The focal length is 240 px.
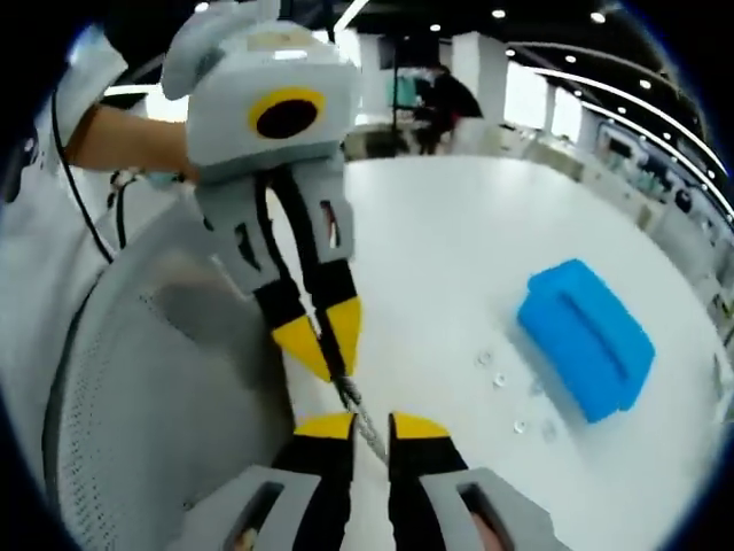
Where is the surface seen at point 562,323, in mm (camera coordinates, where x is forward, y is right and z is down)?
(220, 227, 36)

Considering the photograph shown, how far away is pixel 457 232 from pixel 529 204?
273 millimetres

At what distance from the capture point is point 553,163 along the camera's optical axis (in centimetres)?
232.4

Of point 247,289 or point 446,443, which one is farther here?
point 247,289

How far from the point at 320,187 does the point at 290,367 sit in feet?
0.528

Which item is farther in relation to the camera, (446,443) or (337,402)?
(337,402)

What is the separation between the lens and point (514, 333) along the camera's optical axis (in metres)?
0.221

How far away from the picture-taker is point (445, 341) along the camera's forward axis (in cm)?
22.2

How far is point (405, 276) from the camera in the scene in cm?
29.0

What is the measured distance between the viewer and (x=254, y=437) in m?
0.163

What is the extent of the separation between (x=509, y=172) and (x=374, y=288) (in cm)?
69.1

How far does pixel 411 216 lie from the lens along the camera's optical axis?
396 millimetres

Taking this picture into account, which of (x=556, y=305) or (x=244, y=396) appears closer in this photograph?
(x=244, y=396)

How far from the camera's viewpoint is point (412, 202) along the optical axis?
1.430ft

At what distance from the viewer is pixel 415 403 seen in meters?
0.182

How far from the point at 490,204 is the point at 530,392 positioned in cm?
39.3

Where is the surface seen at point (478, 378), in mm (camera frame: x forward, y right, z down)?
(192, 97, 76)

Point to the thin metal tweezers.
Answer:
(358, 404)
